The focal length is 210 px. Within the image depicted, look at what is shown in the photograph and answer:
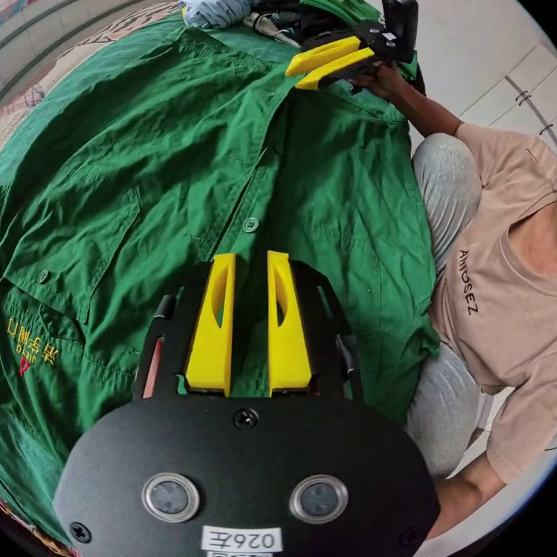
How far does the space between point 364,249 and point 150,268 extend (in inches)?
11.94

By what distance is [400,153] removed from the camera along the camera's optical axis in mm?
386

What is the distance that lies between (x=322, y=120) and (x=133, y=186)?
359 millimetres

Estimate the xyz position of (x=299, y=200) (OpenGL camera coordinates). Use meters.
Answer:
(0.033, 0.113, -0.290)

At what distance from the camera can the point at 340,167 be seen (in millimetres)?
328

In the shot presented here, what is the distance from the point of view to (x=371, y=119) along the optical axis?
1.257 ft

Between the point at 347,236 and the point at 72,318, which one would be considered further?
the point at 347,236

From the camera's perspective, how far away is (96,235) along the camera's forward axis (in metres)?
0.188

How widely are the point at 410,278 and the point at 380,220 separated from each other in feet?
0.379

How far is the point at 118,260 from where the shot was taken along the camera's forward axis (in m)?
0.193

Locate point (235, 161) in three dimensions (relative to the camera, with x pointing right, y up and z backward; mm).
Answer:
(-57, 165, -261)

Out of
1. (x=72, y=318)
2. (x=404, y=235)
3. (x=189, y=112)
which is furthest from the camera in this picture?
(x=404, y=235)

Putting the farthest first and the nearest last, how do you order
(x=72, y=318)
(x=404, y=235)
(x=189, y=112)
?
(x=404, y=235) → (x=189, y=112) → (x=72, y=318)

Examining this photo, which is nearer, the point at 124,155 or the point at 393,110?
the point at 124,155

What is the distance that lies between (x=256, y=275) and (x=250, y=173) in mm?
144

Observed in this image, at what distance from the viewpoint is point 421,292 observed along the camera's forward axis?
1.025ft

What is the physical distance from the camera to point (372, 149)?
1.196 ft

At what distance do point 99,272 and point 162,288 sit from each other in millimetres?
80

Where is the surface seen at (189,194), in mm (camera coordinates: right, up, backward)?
(-114, 108, -237)

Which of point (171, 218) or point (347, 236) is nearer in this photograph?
point (171, 218)

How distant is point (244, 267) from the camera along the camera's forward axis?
0.659 ft

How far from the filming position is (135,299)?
187mm

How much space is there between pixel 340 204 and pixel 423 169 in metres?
0.254
